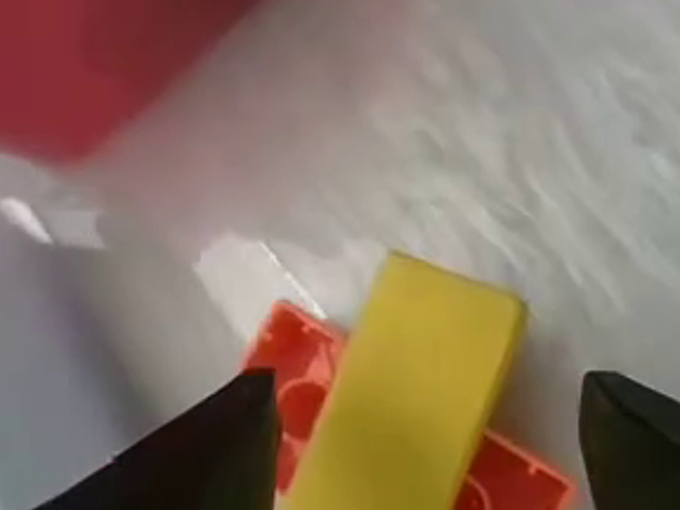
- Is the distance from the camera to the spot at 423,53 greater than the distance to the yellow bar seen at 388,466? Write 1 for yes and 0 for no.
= 1
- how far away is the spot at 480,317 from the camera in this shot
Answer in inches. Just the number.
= 4.7
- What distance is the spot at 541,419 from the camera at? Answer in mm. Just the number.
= 151
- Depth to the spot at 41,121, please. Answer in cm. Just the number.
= 17.2
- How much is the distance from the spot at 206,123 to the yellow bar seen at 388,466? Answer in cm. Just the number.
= 10.2
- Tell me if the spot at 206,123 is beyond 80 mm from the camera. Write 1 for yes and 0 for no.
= 1
